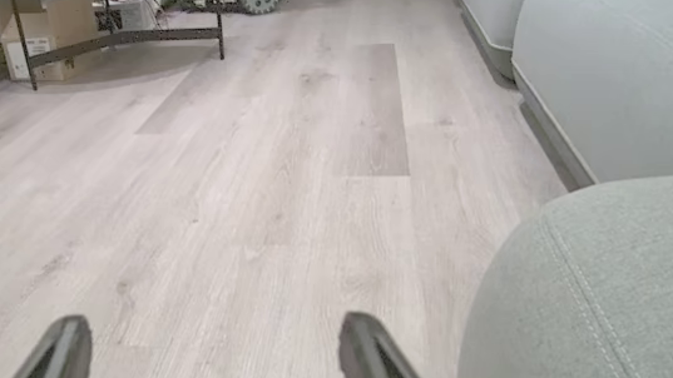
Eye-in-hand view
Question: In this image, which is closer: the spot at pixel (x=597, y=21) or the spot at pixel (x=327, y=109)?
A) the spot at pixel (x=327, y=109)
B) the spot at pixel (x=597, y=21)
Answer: B)

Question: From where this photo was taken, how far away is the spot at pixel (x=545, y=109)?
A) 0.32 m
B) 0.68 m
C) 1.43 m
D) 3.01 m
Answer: C)

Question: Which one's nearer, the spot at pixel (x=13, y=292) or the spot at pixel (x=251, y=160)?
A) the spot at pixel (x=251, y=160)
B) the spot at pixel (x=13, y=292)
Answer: B)

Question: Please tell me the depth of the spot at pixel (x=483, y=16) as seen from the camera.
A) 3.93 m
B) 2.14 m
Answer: B)

